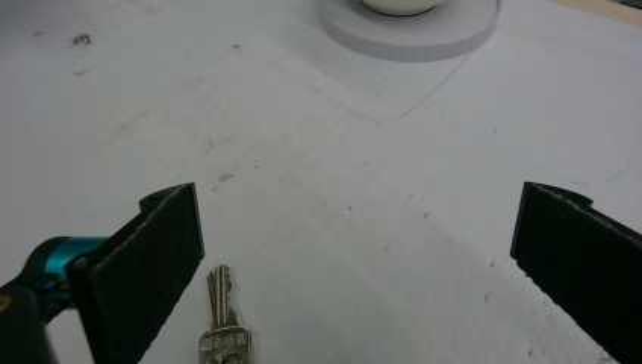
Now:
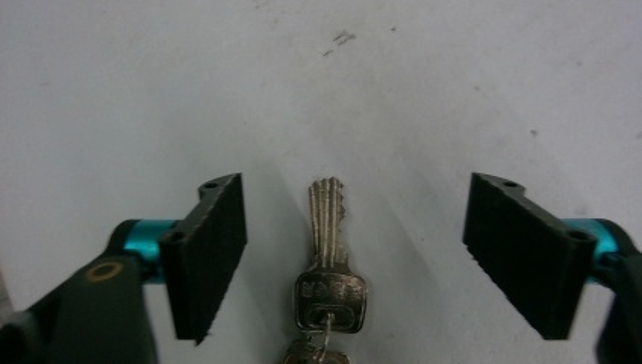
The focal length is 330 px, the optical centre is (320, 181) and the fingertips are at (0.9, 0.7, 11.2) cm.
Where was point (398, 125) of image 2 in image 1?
[265, 222]
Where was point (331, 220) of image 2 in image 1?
[222, 292]
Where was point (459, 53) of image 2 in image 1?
[297, 172]
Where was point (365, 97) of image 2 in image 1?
[242, 210]
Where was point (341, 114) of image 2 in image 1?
[227, 224]
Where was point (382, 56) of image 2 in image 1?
[250, 184]
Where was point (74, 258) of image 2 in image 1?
out of view
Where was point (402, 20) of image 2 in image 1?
[260, 160]
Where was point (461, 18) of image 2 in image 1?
[296, 153]
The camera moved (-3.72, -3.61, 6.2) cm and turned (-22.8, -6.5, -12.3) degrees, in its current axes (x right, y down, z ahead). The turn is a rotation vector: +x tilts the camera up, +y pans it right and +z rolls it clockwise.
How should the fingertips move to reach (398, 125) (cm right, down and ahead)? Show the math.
In image 1: (265, 222)
Lens distortion: small
With the camera's turn undone = (265, 222) rotated by (22.8, 6.5, 12.3) degrees = (309, 80)
Shift in x = 309 - 398 = -89 px
Pixels from centre = 309 - 320 = -11 px
Depth = (focal length * move right - pixels from centre * move ahead) / shift = (330 * (-3.72) - (-11) * 6.2) / (-89) = (-1227.6 - (-68.2)) / (-89) = -1159.4 / (-89) = 13.0 cm
Right of the camera = (x - centre x) * depth / focal length = (398 - 320) * 13.0 / 330 = 3.1 cm
Down from the camera = (y - centre y) * depth / focal length = (125 - 181) * 13.0 / 330 = -2.2 cm
Offset = (right, down, depth) - fingertips = (3.1, -2.2, 13.0) - (0.9, 0.7, 11.2) = (2.2, -2.9, 1.8) cm
Between the fingers? no
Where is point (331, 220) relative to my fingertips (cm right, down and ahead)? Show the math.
In image 1: (222, 292)
Lens distortion: small
With the camera's turn undone = (222, 292) rotated by (22.8, 6.5, 12.3) degrees = (259, 139)
Shift in y = 139 - 220 = -81 px
Pixels from centre = 139 - 181 = -42 px
Depth = (focal length * move down - pixels from centre * move ahead) / shift = (330 * (-3.61) - (-42) * 6.2) / (-81) = (-1191.3 - (-260.4)) / (-81) = -930.9 / (-81) = 11.5 cm
Right of the camera = (x - centre x) * depth / focal length = (331 - 320) * 11.5 / 330 = 0.4 cm
Down from the camera = (y - centre y) * depth / focal length = (220 - 181) * 11.5 / 330 = 1.4 cm
Offset = (right, down, depth) - fingertips = (0.4, 1.4, 11.5) - (0.9, 0.7, 11.2) = (-0.5, 0.7, 0.3) cm
Between the fingers? yes
